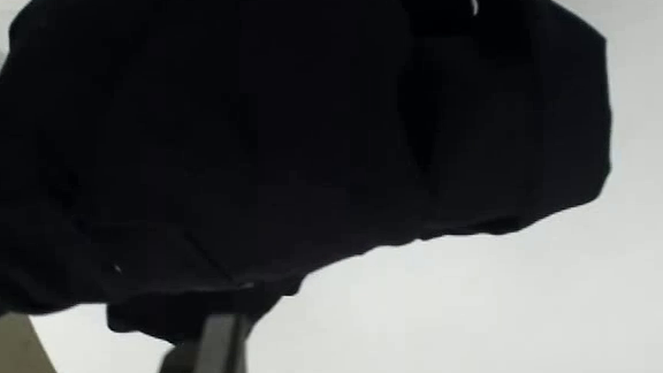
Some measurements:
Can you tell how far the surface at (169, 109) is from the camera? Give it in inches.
11.9 inches.

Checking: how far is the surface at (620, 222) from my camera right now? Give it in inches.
22.1 inches.

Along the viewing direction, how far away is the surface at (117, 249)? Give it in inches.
12.0 inches.

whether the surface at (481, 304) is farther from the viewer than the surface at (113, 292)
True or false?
True.

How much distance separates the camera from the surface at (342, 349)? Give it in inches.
23.6 inches.

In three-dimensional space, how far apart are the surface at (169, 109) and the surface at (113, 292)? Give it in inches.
3.0 inches.

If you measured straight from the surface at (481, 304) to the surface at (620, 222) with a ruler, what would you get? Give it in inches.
4.2 inches.

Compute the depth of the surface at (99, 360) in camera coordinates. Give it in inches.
24.9 inches.

